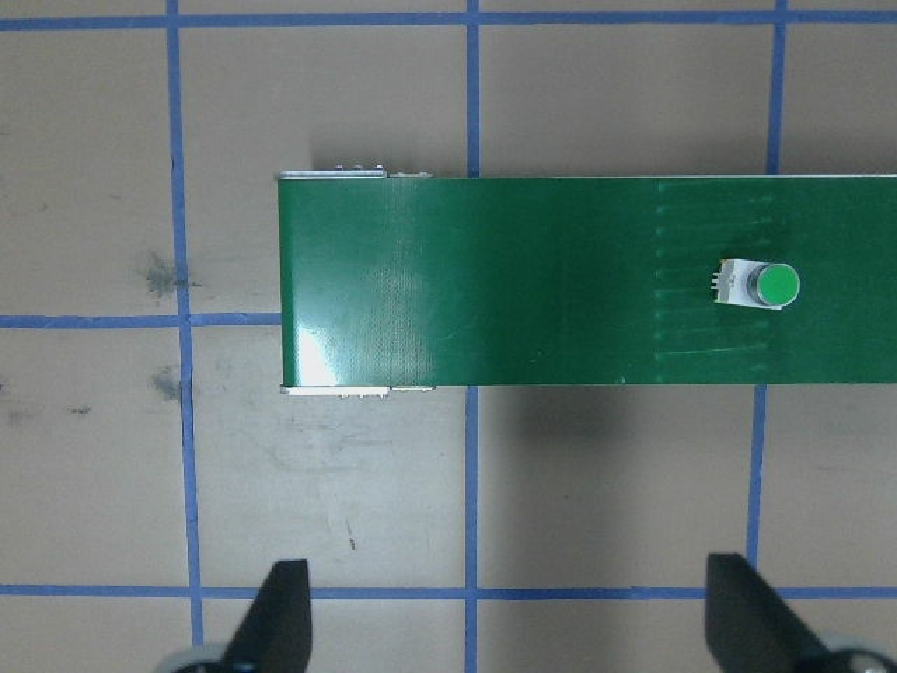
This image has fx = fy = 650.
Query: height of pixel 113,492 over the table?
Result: Its height is 0.0 inches.
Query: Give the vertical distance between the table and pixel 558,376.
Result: It's 2.9 inches up.
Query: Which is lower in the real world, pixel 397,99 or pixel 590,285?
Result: Pixel 397,99 is lower.
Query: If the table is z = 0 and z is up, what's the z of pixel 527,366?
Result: Its height is 2.9 inches.
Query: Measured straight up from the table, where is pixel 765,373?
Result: It's 2.8 inches up.
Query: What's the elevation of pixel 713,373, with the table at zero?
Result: Its height is 2.8 inches.
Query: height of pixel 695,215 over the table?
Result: It's 2.8 inches up.
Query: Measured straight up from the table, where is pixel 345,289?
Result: Its height is 2.8 inches.
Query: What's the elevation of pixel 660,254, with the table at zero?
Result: Its height is 2.8 inches.
